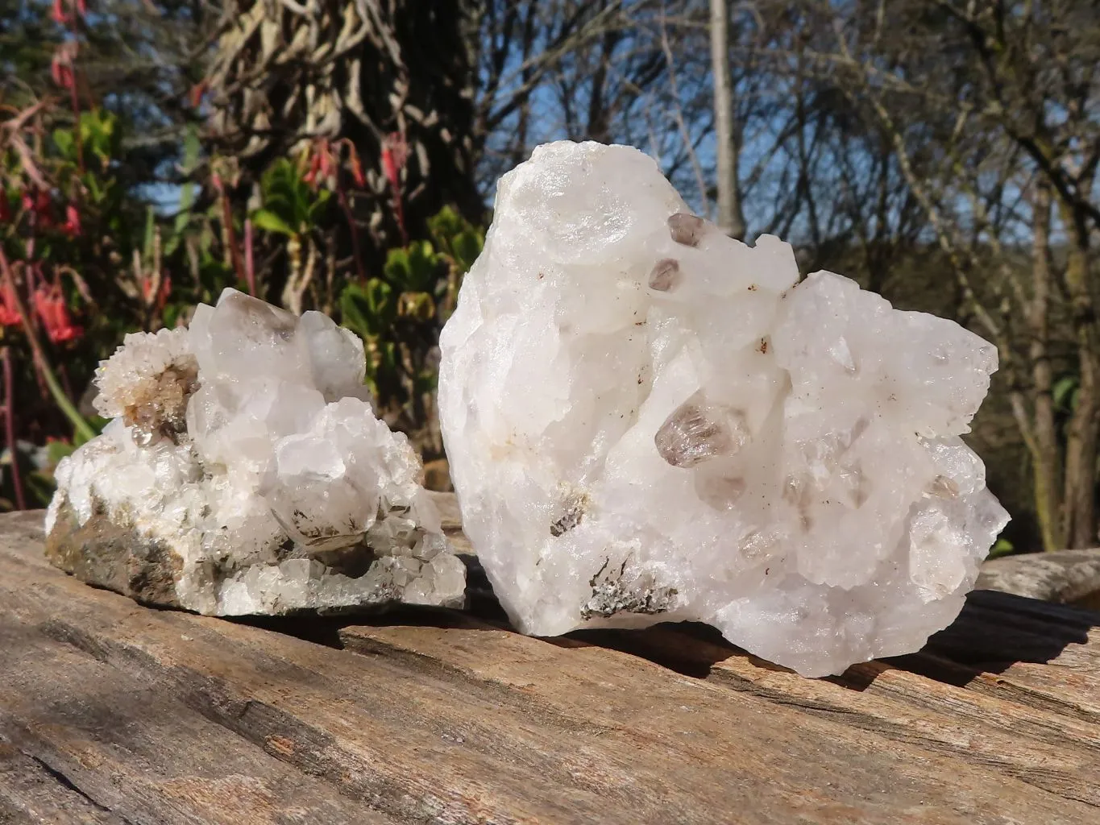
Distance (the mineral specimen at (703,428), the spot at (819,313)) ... 3.4 cm
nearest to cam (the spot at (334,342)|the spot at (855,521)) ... the spot at (855,521)
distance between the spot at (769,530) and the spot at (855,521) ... 1.8 cm
